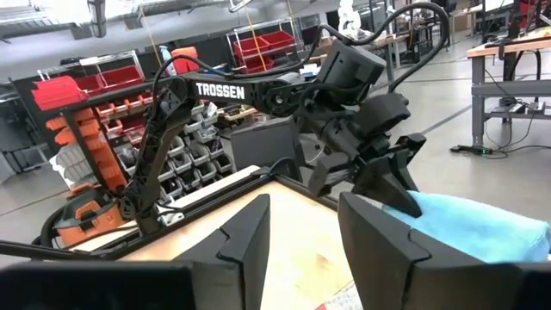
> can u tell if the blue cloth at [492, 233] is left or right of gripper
Right.
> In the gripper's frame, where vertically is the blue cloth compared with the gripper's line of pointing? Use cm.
Down: 10.4 centimeters.
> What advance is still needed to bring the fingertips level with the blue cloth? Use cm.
12.4 centimeters.
